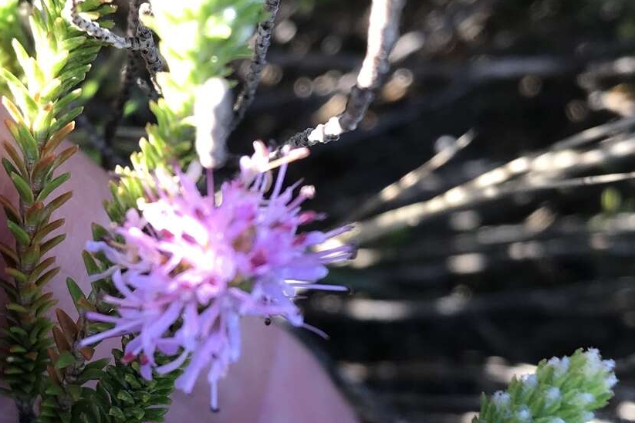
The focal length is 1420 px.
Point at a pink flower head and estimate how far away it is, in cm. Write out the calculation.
Pixel: (211, 267)
Opposite edges: (85, 343), (312, 191)
Size in pixels = √((312 − 85)² + (343 − 191)²) = 273 px
True size ≈ 2.4 cm
Distance from the camera = focal length × true size / size in pixels = 1420 × 2.4 / 273 = 12.5 cm
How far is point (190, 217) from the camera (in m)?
0.122
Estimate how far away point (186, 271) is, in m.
0.123
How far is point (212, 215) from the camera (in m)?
0.122
